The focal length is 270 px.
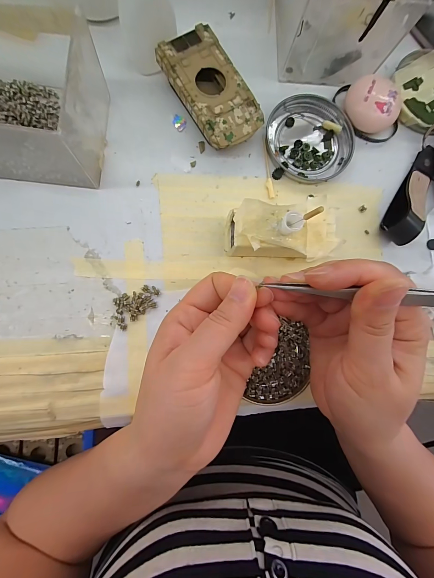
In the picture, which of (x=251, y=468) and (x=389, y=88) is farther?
(x=251, y=468)

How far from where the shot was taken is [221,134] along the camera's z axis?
0.21 m

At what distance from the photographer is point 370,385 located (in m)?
0.14

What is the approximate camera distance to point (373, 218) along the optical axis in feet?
0.80

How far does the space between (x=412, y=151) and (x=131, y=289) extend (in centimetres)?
28.6

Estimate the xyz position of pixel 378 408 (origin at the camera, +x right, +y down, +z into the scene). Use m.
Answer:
(0.086, 0.063, 0.142)

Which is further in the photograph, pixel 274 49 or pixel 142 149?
pixel 274 49

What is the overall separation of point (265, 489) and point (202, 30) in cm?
41.3

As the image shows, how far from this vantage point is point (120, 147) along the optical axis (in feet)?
0.75

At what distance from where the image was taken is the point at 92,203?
0.22 meters

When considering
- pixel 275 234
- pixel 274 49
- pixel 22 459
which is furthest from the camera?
pixel 22 459

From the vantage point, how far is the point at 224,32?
9.83 inches

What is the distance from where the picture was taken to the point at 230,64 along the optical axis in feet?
0.72

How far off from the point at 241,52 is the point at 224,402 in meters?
0.31

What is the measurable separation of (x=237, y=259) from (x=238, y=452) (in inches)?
8.39

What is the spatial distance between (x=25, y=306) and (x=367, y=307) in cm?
23.6

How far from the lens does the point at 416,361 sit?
0.15 m

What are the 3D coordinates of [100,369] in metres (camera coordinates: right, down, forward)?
(-0.089, 0.062, 0.205)

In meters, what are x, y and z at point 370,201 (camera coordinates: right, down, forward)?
(0.140, -0.080, 0.245)

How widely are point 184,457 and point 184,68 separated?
0.28 m

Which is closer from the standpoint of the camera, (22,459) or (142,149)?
(142,149)

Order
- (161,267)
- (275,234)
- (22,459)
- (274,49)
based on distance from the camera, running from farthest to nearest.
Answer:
(22,459) > (274,49) > (161,267) > (275,234)

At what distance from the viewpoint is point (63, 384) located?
0.648 feet
